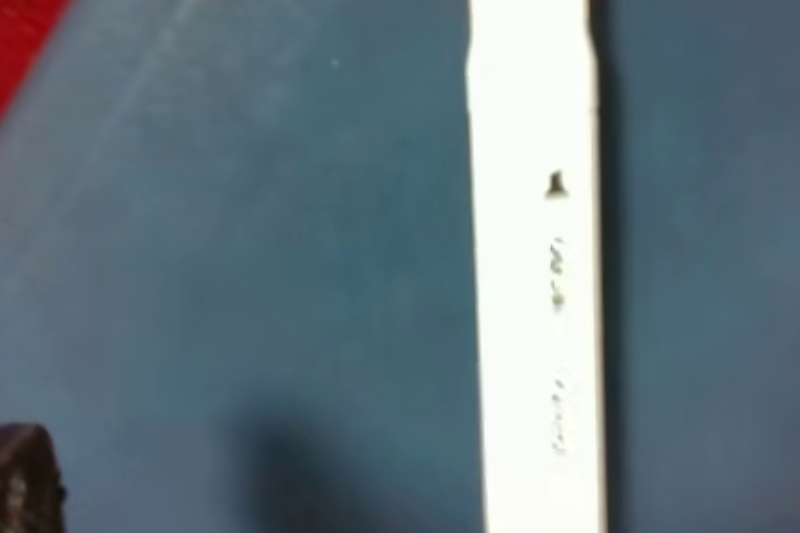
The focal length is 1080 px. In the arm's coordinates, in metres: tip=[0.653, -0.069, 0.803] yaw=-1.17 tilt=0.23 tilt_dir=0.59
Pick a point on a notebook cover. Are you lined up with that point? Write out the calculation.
Notebook cover: at (259, 255)
Where the gripper would land: (474, 434)
Offset right in the picture ≈ -0.030 m
Offset up in the picture ≈ 0.020 m
Picture right, in the arm's axes = (cos(yaw), sin(yaw)) = (cos(-1.17), sin(-1.17)) = (0.390, -0.921)
Picture up, in the arm's axes = (-sin(yaw), cos(yaw)) = (0.921, 0.390)
Move = offset right × picture right + offset up × picture up = -0.030 × (0.390, -0.921) + 0.020 × (0.921, 0.390) = (0.007, 0.035) m
Goal = tip + move = (0.653, -0.069) + (0.007, 0.035) = (0.660, -0.034) m
Distance to move = √(0.007² + 0.035²) = 0.036 m
Lined up (within 0.02 m)? 0.036 ≥ 0.02, so no
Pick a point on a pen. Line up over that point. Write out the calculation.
Pen: at (535, 239)
Where the gripper would land: (474, 434)
Offset right in the picture ≈ 0.007 m
Offset up in the picture ≈ 0.026 m
Picture right, in the arm's axes = (cos(yaw), sin(yaw)) = (cos(-1.17), sin(-1.17)) = (0.390, -0.921)
Picture up, in the arm's axes = (-sin(yaw), cos(yaw)) = (0.921, 0.390)
Move = offset right × picture right + offset up × picture up = 0.007 × (0.390, -0.921) + 0.026 × (0.921, 0.390) = (0.027, 0.004) m
Goal = tip + move = (0.653, -0.069) + (0.027, 0.004) = (0.680, -0.065) m
Distance to move = √(0.027² + 0.004²) = 0.027 m
Lined up already (within 0.02 m)? 0.027 ≥ 0.02, so no
